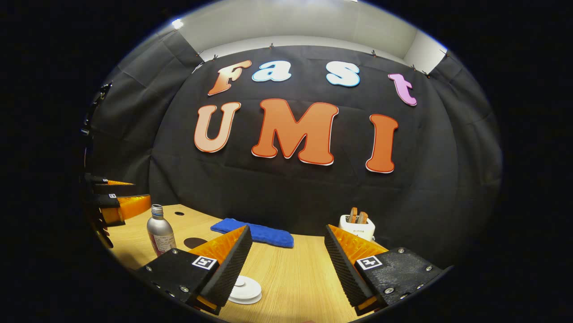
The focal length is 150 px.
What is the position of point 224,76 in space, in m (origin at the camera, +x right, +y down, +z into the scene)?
(-0.486, -0.772, 0.812)

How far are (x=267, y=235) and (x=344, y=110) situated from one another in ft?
2.453

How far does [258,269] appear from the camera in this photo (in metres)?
0.318

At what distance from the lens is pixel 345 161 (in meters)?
0.604

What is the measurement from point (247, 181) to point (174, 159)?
0.589 m

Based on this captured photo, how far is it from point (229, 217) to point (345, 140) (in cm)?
73.7

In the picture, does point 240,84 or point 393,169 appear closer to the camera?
point 393,169

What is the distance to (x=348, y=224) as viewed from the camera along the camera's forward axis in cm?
41.4

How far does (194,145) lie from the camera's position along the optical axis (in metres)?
0.728

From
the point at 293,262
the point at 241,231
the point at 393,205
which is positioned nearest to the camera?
the point at 241,231

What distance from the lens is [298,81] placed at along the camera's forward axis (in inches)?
27.61

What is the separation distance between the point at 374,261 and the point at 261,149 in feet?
2.147

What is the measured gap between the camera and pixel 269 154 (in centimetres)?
66.4

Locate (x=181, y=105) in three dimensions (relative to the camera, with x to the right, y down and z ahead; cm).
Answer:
(-84.9, -53.8, 80.8)

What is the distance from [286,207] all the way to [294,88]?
2.361 feet

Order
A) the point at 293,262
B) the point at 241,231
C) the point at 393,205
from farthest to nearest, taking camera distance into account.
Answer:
the point at 393,205 > the point at 293,262 > the point at 241,231

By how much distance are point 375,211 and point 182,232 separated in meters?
0.871

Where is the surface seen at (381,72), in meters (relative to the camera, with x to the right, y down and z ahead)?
(0.646, -0.730, 0.618)

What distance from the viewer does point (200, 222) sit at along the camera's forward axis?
57.2 centimetres

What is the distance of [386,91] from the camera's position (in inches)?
23.36

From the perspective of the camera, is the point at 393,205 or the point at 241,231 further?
the point at 393,205

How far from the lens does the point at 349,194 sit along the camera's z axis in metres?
0.601

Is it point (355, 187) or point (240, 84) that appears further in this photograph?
point (240, 84)
